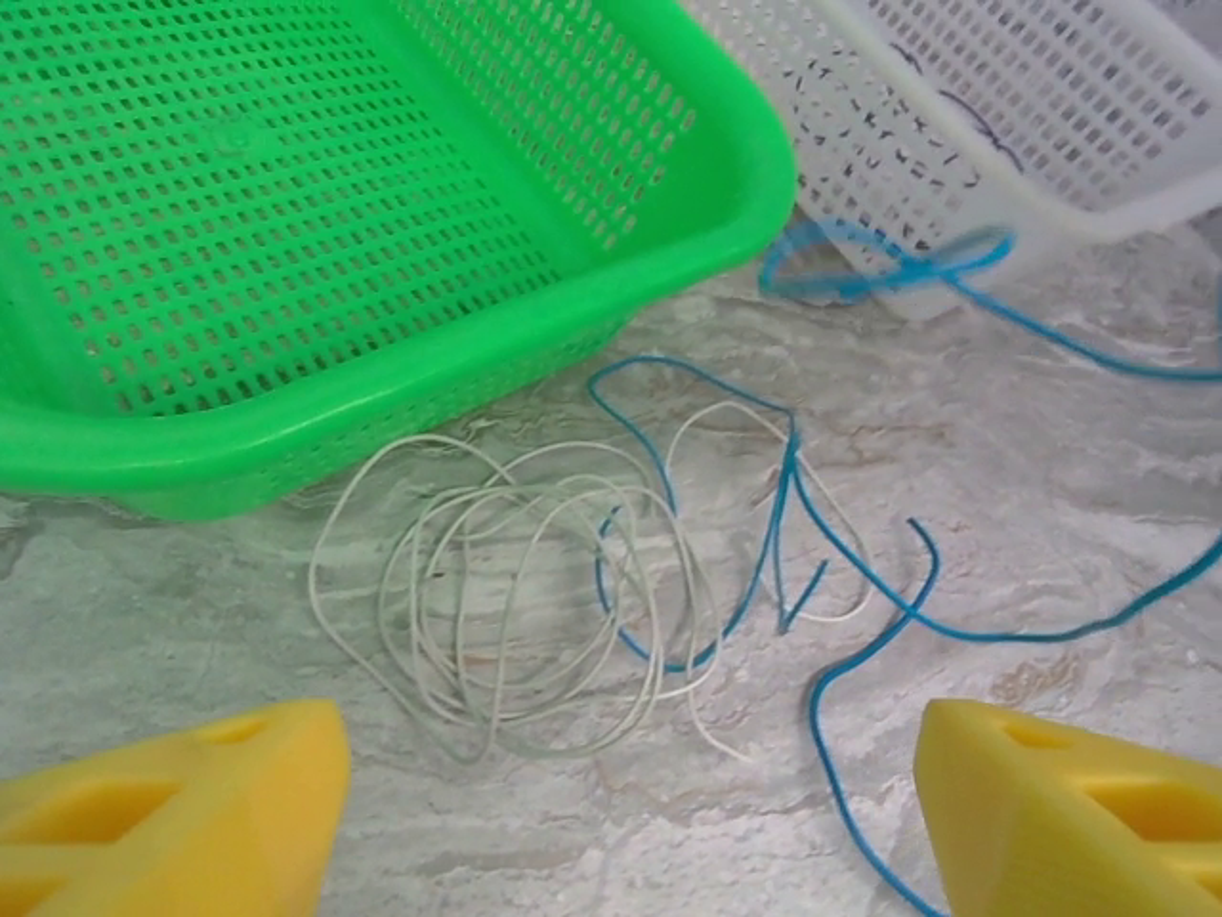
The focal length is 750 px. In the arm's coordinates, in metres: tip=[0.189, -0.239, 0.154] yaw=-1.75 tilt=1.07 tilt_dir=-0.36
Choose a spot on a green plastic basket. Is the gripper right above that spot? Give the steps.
Green plastic basket: pixel (308, 228)
Where the gripper would land: (469, 858)
Gap right in the picture ≈ -0.089 m
Gap up in the picture ≈ 0.212 m
Picture right, in the arm's axes = (cos(yaw), sin(yaw)) = (cos(-1.75), sin(-1.75)) = (-0.178, -0.984)
Picture up, in the arm's axes = (-sin(yaw), cos(yaw)) = (0.984, -0.178)
Move = gap right × picture right + gap up × picture up = -0.089 × (-0.178, -0.984) + 0.212 × (0.984, -0.178) = (0.224, 0.050) m
Target = tip + move = (0.189, -0.239) + (0.224, 0.050) = (0.413, -0.189) m
Length of the move = √(0.224² + 0.050²) = 0.230 m
Lined up (within 0.02 m)? 0.230 ≥ 0.02, so no
